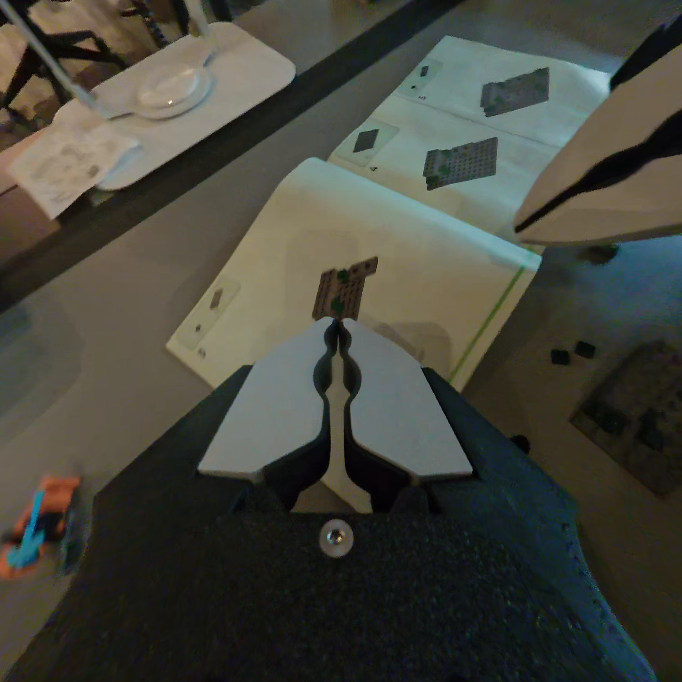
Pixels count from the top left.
pixel (555, 233) distance to camera - 11.9cm
real distance pixel (70, 409) to the open instruction booklet located at (369, 228) - 23.3cm
pixel (126, 136) z distance from camera - 26.3cm
farther from camera (the open instruction booklet located at (369, 228) vs pixel (86, 289)) - pixel (86, 289)
depth reading for pixel (70, 409) - 19.2cm
